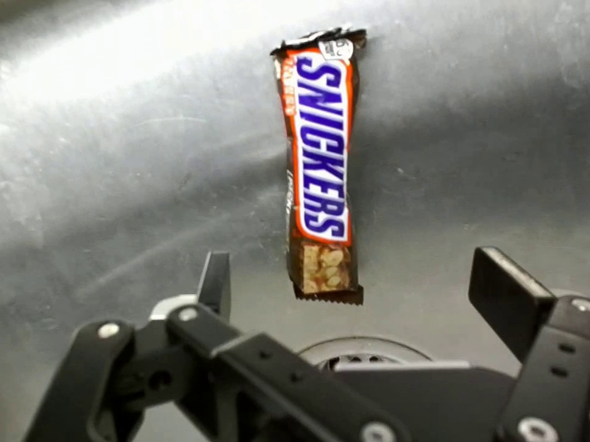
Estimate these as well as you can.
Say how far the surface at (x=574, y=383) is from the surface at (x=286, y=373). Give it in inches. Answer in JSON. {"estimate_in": 2.0}
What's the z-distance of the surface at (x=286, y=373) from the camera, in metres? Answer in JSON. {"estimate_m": 0.084}
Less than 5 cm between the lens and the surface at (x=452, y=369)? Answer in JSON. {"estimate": false}
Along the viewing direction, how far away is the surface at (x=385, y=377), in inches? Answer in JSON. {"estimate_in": 3.6}
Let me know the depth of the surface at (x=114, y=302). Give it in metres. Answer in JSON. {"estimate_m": 0.234}
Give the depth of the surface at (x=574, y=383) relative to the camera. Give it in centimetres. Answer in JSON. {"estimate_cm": 8.3}
